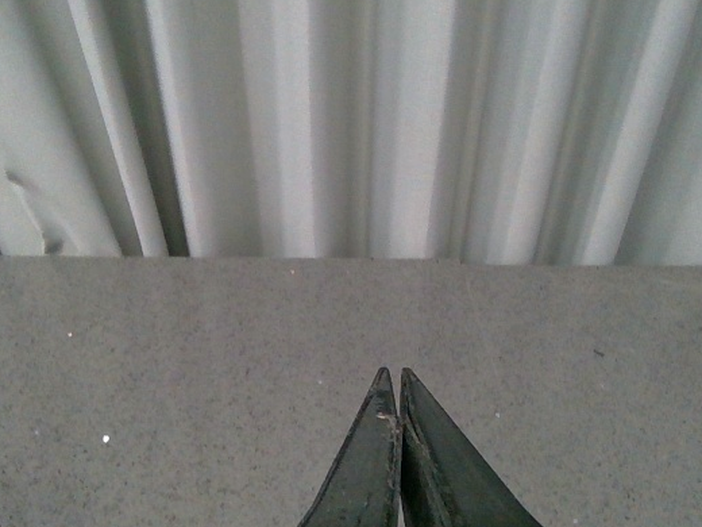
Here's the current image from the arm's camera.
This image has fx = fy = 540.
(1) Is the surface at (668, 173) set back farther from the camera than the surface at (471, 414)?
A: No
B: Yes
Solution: B: Yes
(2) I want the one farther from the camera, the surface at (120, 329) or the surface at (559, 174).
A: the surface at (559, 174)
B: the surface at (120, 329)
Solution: A: the surface at (559, 174)
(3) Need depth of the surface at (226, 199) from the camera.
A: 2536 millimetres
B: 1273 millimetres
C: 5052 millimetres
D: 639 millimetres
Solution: D: 639 millimetres
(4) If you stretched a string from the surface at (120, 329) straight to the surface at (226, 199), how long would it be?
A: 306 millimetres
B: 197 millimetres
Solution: B: 197 millimetres
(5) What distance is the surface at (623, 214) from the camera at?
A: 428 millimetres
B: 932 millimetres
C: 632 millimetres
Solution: C: 632 millimetres
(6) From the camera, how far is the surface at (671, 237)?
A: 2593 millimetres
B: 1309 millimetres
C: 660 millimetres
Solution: C: 660 millimetres
